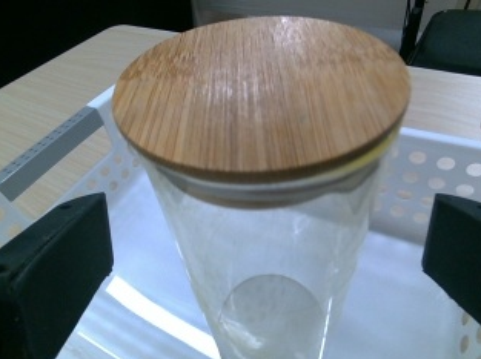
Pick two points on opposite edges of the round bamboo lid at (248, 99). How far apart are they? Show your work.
Real size ≈ 6.2 cm
Edges: (112, 99), (408, 99)
Apparent size = 408 - 112 = 296 px
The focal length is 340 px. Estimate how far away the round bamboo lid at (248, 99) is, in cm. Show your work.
Distance = focal length · real size / apparent size = 340 · 6.2 / 296 = 7.1 cm
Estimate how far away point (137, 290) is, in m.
0.212
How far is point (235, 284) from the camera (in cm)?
9.0
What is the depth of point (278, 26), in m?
0.094
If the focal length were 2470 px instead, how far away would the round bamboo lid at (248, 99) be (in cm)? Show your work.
Distance = focal length · real size / apparent size = 2470 · 6.2 / 296 = 51.7 cm
